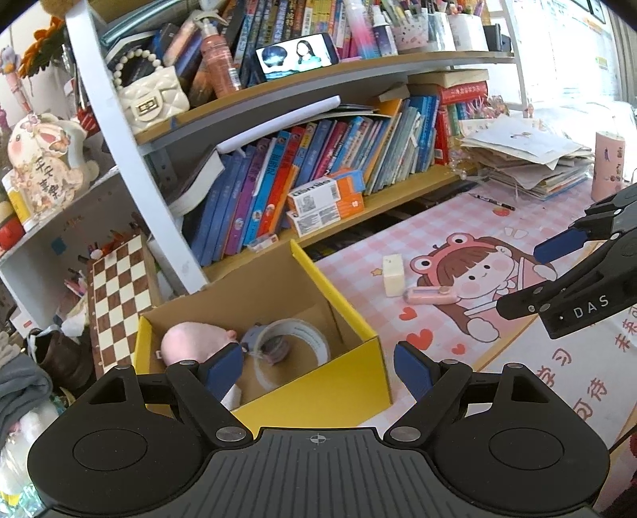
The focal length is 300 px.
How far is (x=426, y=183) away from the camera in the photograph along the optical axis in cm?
61.8

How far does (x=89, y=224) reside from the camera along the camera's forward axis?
59.6cm

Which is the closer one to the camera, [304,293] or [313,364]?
[313,364]

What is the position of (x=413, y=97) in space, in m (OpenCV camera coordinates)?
(0.234, -0.445, 0.622)

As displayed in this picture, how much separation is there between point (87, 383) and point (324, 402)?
16.69 inches

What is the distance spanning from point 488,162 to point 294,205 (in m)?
0.465

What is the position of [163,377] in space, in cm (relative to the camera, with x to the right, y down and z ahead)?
(-5.3, 3.5, 8.7)

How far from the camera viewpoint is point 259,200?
1.815ft

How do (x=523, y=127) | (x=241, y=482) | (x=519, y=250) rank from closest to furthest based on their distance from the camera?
(x=241, y=482), (x=519, y=250), (x=523, y=127)

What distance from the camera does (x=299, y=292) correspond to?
43.3 centimetres

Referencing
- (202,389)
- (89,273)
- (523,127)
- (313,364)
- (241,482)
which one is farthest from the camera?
(523,127)

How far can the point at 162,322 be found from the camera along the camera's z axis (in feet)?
1.207

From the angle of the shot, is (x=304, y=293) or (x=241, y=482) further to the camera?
(x=304, y=293)

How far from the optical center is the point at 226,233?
0.559 metres

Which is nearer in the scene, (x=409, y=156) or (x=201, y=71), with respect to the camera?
(x=201, y=71)

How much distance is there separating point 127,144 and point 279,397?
0.402 meters

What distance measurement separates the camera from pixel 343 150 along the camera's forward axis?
56.6cm

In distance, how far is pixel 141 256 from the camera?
18.15 inches

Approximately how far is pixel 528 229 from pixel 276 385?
504 mm

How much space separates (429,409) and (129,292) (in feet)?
1.651

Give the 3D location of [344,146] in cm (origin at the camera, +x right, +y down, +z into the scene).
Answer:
(5.0, -26.1, 56.2)

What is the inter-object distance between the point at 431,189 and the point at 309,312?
1.299 feet

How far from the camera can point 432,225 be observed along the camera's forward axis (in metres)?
0.545
